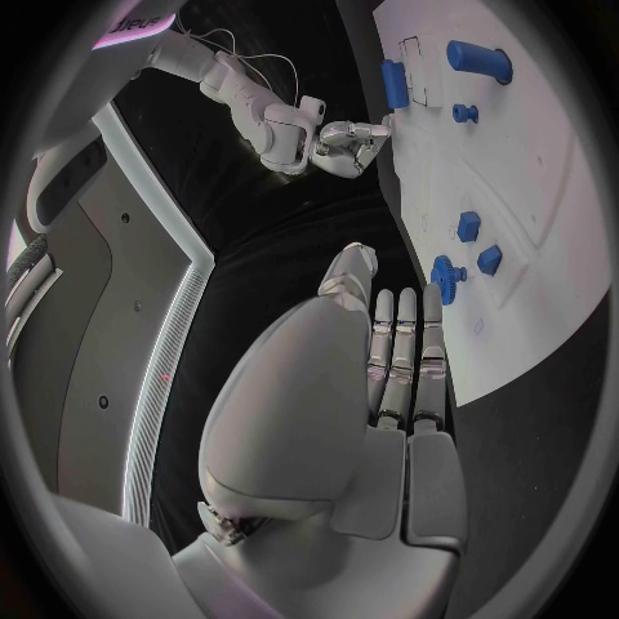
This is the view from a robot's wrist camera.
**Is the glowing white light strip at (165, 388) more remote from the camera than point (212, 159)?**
yes

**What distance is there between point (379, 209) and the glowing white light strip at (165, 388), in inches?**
approximately 74.3 inches

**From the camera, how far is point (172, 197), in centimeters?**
approximately 111.9 centimeters

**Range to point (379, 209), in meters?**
approximately 0.927 meters

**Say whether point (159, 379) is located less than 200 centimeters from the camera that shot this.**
yes

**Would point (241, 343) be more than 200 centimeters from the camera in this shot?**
no

